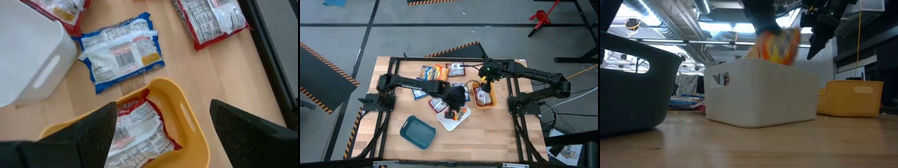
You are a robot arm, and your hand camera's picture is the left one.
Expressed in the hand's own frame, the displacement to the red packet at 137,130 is 2.7 cm to the left, 9.2 cm down and 9.4 cm forward.
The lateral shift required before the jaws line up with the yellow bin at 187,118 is 4.8 cm to the right.
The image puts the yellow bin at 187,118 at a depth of 23.2 cm.
